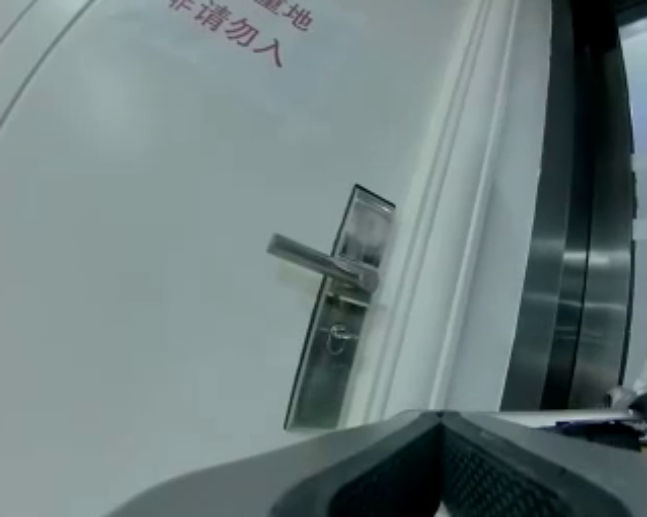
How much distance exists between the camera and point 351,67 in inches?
17.28

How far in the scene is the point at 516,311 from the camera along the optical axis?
0.498 meters

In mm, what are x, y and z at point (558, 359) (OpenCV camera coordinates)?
(420, 193, 430)

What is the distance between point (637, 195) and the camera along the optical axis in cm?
42.7

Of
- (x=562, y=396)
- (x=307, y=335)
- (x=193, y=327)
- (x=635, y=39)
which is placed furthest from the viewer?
(x=635, y=39)

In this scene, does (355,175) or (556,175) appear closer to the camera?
(355,175)

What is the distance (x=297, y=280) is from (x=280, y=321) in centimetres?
5.3

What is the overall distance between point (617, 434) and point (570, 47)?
1.076 metres

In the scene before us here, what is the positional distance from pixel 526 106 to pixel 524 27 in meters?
0.301

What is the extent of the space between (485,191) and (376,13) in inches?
14.86

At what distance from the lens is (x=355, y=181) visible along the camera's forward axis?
429 millimetres

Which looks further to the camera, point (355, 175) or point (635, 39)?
point (635, 39)

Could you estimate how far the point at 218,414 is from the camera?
34.1 cm

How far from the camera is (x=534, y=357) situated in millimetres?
443

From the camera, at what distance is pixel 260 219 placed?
381 millimetres

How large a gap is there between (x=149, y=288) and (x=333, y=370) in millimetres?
232

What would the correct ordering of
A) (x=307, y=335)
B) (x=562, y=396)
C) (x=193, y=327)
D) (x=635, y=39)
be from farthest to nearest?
1. (x=635, y=39)
2. (x=562, y=396)
3. (x=307, y=335)
4. (x=193, y=327)

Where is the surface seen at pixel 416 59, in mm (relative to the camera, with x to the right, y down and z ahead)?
(145, -365, 486)

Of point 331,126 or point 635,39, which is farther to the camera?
point 635,39

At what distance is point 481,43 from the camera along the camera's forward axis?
0.517 m

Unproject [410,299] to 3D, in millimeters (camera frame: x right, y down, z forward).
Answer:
(117, 56, 406)

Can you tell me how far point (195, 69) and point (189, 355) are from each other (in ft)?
1.093

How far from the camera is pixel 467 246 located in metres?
0.433
